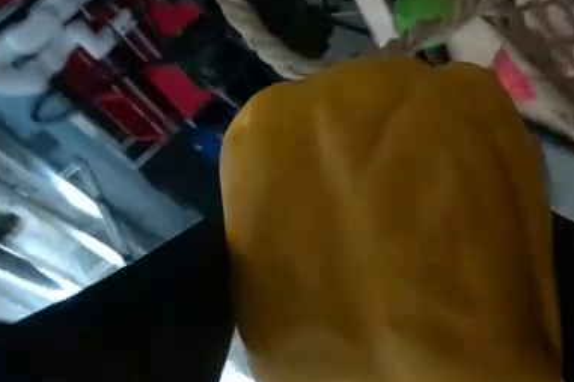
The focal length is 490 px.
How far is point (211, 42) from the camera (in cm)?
44.4
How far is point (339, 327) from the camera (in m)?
0.083
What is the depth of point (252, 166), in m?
0.087
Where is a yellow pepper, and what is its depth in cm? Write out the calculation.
Location: (389, 215)
Edge pixels: (230, 251), (549, 225)
Size in the image = √((549 − 230)² + (251 − 225)²) = 320 px
Actual size ≈ 5.6 cm
Depth = focal length × actual size / size in the image = 490 × 5.6 / 320 = 8.6 cm
